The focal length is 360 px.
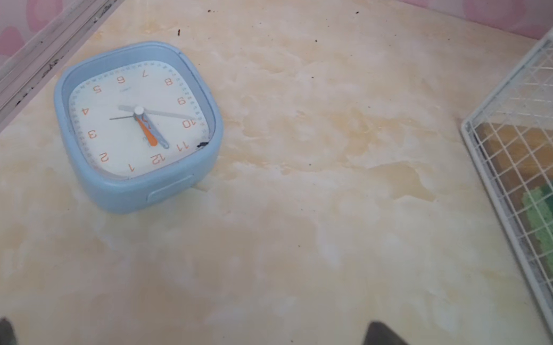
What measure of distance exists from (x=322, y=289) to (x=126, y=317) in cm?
10.6

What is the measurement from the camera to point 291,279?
212 millimetres

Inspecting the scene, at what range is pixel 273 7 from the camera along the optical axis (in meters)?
0.344

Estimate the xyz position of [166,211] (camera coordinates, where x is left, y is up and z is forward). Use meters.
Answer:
(0.067, -0.023, 0.210)

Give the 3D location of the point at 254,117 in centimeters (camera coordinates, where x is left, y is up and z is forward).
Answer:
(1.8, 3.8, 26.5)

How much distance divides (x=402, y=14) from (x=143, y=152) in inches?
12.12

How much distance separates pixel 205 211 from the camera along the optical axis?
21.7 cm

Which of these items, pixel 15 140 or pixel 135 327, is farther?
pixel 15 140

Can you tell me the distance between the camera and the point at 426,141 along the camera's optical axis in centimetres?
29.5

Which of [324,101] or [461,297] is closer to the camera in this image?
[461,297]

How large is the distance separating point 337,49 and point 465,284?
0.190 meters

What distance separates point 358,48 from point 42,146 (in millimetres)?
273

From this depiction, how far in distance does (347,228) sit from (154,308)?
123 millimetres

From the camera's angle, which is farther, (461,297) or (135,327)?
(461,297)

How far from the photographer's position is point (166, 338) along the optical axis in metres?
0.178

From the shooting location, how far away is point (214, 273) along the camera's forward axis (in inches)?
7.89

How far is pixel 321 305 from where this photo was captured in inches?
8.24

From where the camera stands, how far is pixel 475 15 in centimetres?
43.6

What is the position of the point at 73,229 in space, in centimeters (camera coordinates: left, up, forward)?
(11.6, -3.2, 18.8)

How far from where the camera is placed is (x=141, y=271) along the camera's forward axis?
189 mm

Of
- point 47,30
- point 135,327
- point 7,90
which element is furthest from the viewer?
point 47,30

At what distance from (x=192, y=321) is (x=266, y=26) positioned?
0.800 feet

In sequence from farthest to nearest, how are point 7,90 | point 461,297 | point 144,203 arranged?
point 7,90
point 461,297
point 144,203
